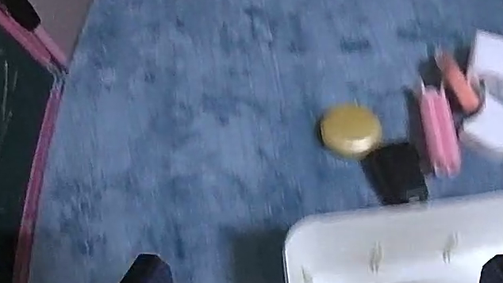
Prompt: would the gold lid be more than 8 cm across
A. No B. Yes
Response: A

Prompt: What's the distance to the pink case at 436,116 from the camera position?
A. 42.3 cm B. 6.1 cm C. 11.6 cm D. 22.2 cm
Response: A

